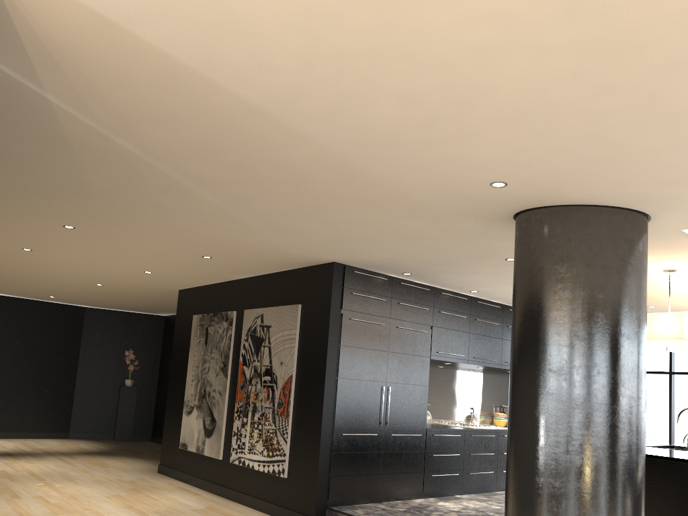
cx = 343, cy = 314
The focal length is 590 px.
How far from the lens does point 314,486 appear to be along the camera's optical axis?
5959 mm

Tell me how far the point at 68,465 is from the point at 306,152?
732cm

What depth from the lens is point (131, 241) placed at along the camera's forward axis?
5.99m

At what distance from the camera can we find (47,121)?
127 inches

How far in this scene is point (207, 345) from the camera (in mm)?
8037

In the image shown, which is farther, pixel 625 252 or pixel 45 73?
pixel 625 252

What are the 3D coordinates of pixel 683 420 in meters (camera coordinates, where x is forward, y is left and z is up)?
(8.92, -5.11, -1.59)

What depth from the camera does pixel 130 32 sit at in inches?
91.3

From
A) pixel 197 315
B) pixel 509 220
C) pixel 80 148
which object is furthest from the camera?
pixel 197 315

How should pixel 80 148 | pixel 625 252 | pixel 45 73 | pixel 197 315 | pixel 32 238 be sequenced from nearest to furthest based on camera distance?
pixel 45 73, pixel 80 148, pixel 625 252, pixel 32 238, pixel 197 315

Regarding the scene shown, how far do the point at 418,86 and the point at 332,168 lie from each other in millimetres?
1105

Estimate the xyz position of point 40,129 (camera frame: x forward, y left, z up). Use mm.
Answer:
(3329, 1702, 1041)

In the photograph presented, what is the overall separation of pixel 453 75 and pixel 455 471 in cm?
573

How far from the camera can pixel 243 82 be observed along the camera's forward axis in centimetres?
264

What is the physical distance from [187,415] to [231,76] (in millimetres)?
6322

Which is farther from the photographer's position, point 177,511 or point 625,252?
point 177,511

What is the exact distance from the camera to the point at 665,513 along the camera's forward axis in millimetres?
4721

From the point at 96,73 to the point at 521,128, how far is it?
1.99 m

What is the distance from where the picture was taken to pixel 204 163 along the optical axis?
367 cm

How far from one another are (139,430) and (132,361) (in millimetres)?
1473

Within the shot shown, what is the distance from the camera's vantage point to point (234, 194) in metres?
4.23

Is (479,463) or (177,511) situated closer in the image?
(177,511)

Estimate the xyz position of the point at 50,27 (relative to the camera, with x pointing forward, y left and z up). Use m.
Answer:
(2.33, 1.15, 1.13)
